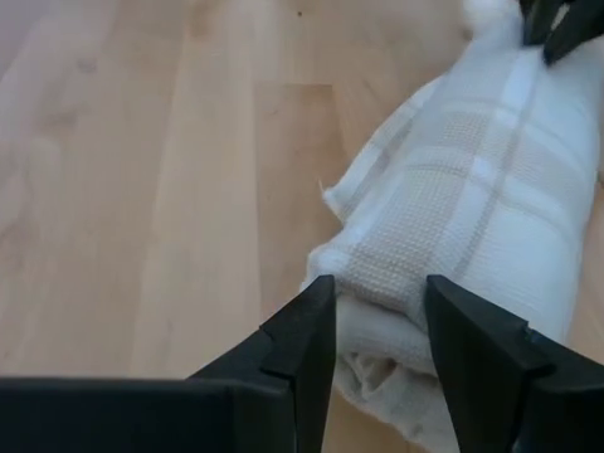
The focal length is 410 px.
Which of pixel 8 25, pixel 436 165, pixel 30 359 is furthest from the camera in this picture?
pixel 8 25

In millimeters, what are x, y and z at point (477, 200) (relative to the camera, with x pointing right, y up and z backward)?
(55, 8, -122)

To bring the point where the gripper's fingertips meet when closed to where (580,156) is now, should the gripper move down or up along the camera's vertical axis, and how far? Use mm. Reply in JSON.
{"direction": "up", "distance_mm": 48}

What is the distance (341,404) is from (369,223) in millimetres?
69

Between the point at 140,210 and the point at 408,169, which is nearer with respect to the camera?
the point at 408,169

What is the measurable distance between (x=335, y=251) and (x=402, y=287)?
0.022m

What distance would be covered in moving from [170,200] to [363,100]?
13.8 cm

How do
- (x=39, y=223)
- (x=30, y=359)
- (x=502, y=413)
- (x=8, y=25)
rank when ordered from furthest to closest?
(x=8, y=25)
(x=39, y=223)
(x=30, y=359)
(x=502, y=413)

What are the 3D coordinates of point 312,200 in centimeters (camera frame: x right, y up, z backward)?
(0.6, 1.3, -20.9)

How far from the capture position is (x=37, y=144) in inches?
9.23

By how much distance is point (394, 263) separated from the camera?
0.110m

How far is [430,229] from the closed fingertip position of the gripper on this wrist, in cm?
2.6

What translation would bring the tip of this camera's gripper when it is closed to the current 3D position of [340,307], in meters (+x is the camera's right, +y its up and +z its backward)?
(-0.011, -0.002, -0.002)

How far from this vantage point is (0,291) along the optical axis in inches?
7.02

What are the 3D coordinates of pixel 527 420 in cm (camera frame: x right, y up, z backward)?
(3.4, -2.9, -5.7)

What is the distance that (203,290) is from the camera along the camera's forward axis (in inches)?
6.98

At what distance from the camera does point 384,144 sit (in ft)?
0.597

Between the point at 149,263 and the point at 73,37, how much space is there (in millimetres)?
215

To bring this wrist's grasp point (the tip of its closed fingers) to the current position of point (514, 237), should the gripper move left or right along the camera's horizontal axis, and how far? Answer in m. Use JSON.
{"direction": "right", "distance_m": 0.042}

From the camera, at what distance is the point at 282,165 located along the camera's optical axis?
8.87 inches

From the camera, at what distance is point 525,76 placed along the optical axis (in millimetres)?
164

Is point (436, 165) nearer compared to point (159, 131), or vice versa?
point (436, 165)

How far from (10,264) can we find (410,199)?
17.1 cm

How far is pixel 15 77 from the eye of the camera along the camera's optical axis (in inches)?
10.80

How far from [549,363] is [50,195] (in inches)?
8.81

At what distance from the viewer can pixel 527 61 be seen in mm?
171

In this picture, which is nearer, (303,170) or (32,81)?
(303,170)
